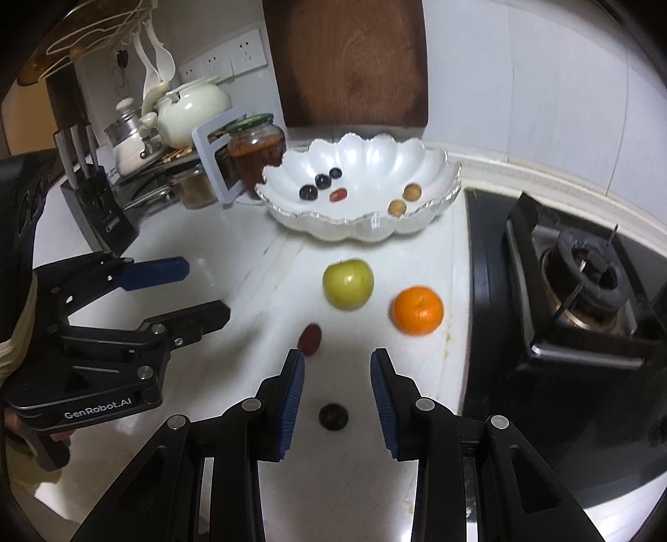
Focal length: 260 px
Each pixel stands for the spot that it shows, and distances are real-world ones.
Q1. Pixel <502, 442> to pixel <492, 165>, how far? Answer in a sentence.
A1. Taking depth into account, pixel <502, 442> and pixel <492, 165> are 18.2 inches apart.

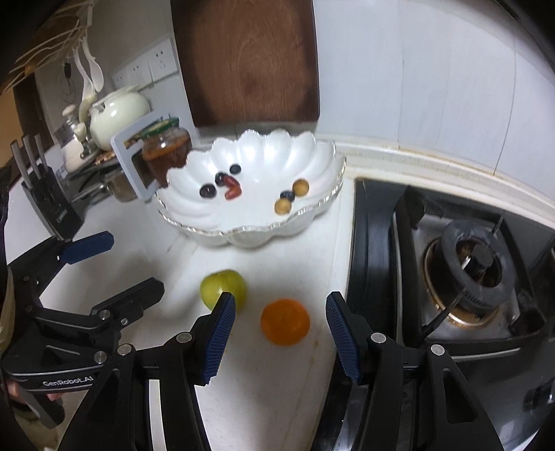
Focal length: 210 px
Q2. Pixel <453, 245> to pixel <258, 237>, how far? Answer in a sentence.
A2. Taking depth into account, pixel <453, 245> and pixel <258, 237> are 8.6 inches apart.

